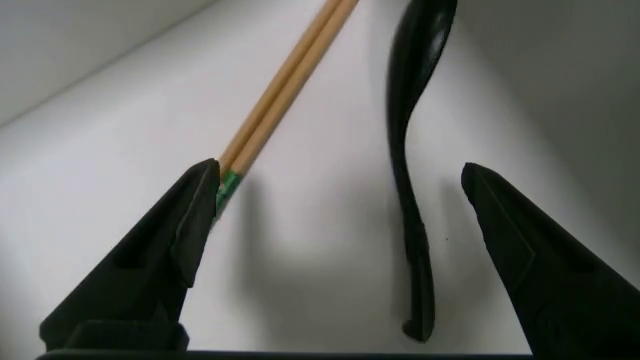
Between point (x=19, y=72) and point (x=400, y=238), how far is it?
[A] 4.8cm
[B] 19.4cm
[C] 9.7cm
[B]

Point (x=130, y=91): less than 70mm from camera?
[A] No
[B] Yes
[A]

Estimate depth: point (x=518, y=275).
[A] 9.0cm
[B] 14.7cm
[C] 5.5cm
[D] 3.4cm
[A]

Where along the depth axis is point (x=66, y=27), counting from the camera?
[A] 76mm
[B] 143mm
[B]

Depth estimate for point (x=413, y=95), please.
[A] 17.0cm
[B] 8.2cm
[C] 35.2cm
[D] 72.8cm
[A]

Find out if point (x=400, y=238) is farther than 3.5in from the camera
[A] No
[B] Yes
[B]

